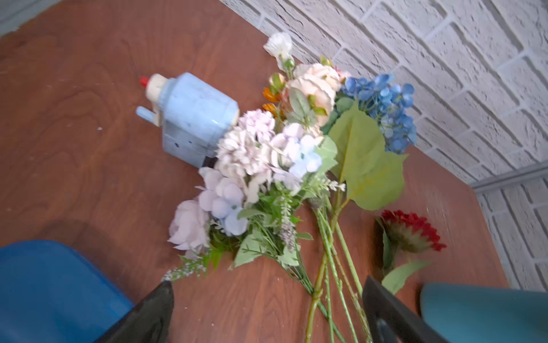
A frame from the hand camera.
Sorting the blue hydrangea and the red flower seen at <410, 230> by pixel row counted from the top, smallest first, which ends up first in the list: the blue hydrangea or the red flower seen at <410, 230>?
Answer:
the blue hydrangea
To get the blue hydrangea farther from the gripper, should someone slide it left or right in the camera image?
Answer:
right
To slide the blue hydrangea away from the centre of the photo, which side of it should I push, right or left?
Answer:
left
